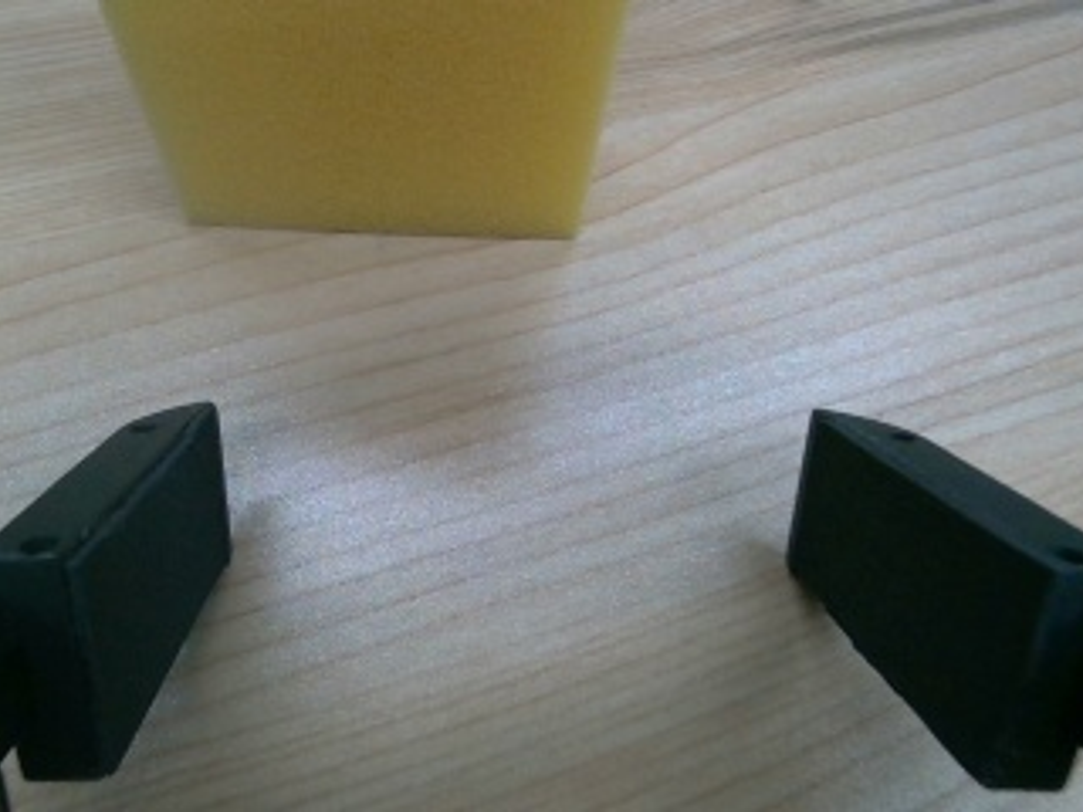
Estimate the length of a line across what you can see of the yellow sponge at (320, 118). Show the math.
Actual size ~ 6.7 cm
Edges: (150, 118), (600, 118)
Size in the image = 600 - 150 = 450 px
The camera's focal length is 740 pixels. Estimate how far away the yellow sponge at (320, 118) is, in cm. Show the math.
Depth = focal length * actual size / size in the image = 740 * 6.7 / 450 = 11.0 cm
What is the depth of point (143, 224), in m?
0.131
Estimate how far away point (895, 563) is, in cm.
7.5
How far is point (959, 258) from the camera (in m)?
0.129
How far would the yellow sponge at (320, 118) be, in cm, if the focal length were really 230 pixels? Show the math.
Depth = focal length * actual size / size in the image = 230 * 6.7 / 450 = 3.4 cm
